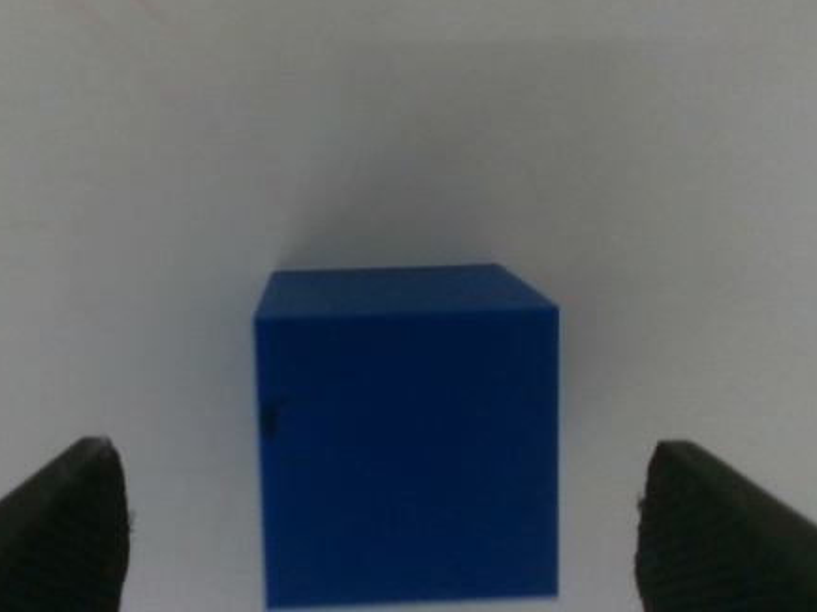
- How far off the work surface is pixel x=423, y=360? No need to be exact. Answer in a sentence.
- It's 0.05 m up.
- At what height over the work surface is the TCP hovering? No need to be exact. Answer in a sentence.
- I'd estimate 0.07 m.
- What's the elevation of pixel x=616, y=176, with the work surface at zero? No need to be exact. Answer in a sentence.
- It's 0.00 m up.
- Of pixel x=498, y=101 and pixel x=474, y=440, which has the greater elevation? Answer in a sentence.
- It's pixel x=474, y=440.
